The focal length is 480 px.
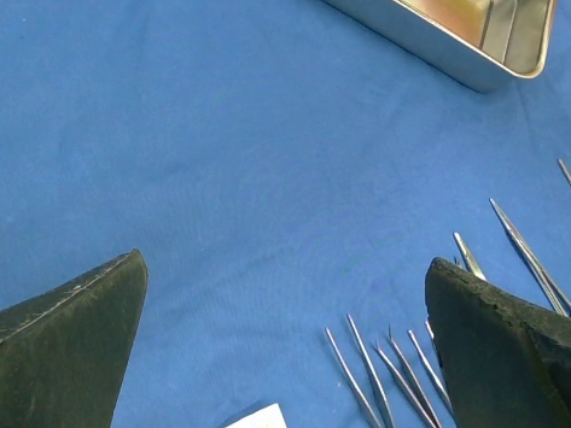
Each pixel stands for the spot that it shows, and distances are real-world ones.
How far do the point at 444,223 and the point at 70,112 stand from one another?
0.281 metres

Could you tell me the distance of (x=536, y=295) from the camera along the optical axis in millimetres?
391

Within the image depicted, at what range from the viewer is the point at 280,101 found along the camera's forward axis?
34.6 cm

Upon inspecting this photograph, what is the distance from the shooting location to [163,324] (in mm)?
286

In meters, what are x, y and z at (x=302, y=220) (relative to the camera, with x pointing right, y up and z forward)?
(0.012, -0.004, 0.332)

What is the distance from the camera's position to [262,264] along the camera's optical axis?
31.5 cm

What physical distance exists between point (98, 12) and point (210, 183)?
13.7 centimetres

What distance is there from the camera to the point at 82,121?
29.5 centimetres

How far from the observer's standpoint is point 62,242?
27.6 centimetres

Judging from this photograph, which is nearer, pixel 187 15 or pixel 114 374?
pixel 114 374

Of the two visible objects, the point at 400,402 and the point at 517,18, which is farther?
the point at 517,18

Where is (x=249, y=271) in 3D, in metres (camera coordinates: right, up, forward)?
(-0.024, -0.038, 0.311)

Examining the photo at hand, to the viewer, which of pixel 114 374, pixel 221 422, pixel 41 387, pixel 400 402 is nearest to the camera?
pixel 41 387

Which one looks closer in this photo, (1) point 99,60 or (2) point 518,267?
(1) point 99,60

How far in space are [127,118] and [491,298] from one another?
261mm

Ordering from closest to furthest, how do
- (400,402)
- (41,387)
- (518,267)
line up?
(41,387) < (400,402) < (518,267)

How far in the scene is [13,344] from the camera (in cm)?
8.1

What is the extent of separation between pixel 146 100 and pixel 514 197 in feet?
1.017

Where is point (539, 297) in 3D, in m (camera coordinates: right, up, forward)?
(0.211, -0.069, 0.391)

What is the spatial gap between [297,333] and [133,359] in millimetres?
104

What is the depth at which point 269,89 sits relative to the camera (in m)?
0.345

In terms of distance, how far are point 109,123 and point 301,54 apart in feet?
0.500

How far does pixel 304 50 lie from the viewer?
36.3cm
